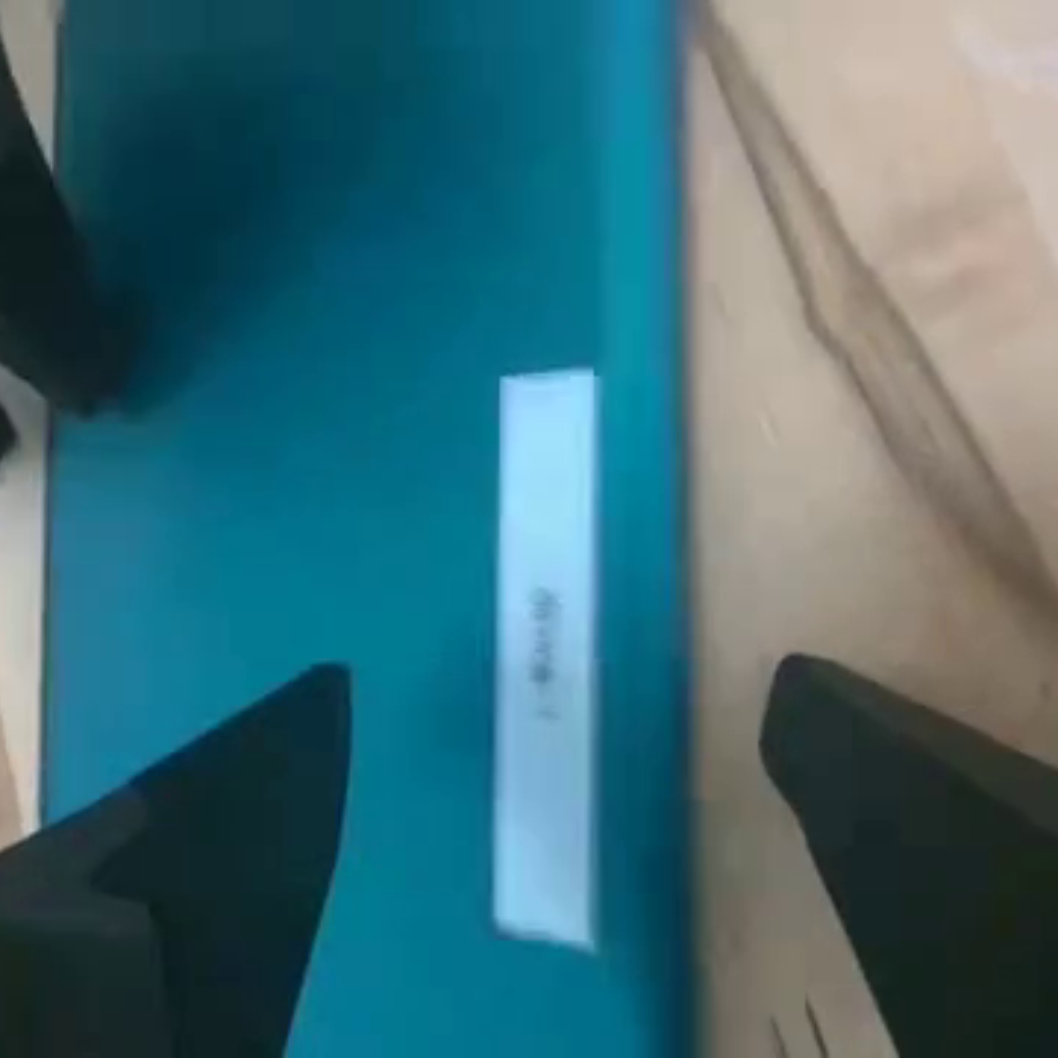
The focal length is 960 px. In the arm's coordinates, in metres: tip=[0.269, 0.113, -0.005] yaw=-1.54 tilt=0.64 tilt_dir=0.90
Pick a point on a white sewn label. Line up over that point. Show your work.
White sewn label: pixel (542, 648)
Going straight down, the gripper lands at: (589, 693)
Error right in the image ≈ -0.006 m
Error up in the image ≈ 0.005 m
Image right, in the arm's axes = (cos(yaw), sin(yaw)) = (cos(-1.54), sin(-1.54)) = (0.031, -1.000)
Image up, in the arm's axes = (-sin(yaw), cos(yaw)) = (1.000, 0.031)
Move = error right × image right + error up × image up = -0.006 × (0.031, -1.000) + 0.005 × (1.000, 0.031) = (0.005, 0.006) m
Target = tip + move = (0.269, 0.113) + (0.005, 0.006) = (0.274, 0.119) m
Length of the move = √(0.005² + 0.006²) = 0.008 m
Lined up before moving (within 0.02 m)? 0.008 < 0.02, so yes
